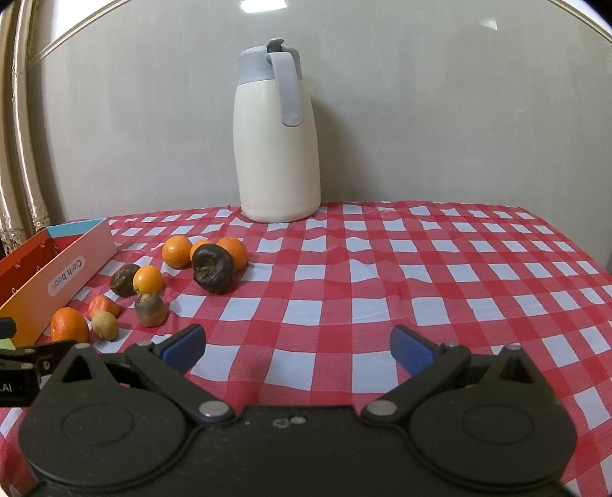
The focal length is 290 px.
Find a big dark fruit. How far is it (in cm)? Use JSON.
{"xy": [211, 261], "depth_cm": 26.1}
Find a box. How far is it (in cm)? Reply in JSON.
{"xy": [71, 256], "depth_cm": 26.6}
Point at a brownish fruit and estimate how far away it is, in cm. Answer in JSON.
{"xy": [152, 309], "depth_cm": 21.8}
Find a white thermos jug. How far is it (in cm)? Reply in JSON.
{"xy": [275, 133], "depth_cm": 35.1}
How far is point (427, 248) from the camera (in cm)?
31.5
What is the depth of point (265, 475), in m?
0.038
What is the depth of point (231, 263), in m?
0.266
